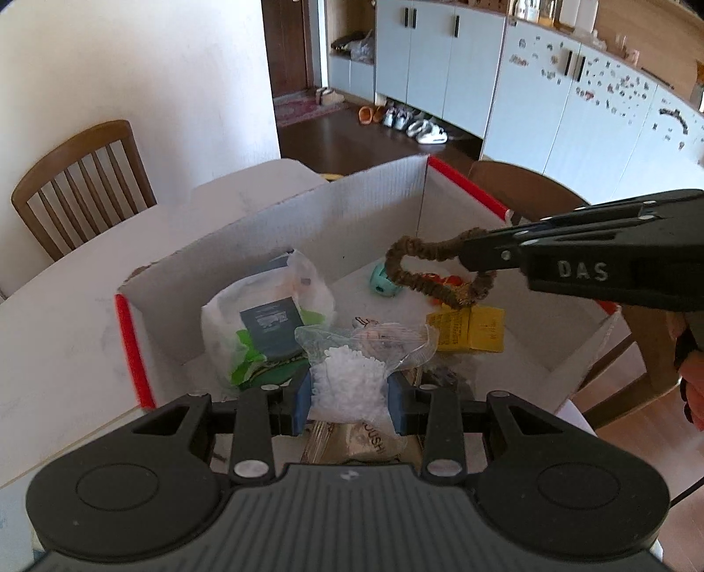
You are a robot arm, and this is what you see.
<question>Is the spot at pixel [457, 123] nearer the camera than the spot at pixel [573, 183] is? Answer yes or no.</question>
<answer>no</answer>
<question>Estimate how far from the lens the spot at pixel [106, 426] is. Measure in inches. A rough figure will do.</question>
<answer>9 in</answer>
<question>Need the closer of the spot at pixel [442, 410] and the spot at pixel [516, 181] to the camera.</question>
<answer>the spot at pixel [442, 410]</answer>
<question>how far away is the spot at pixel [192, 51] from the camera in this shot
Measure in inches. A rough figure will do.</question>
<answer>29 in</answer>
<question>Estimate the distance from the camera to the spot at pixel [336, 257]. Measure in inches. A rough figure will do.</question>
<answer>12 in</answer>
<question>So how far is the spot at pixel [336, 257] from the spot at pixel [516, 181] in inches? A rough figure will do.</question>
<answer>13 in</answer>
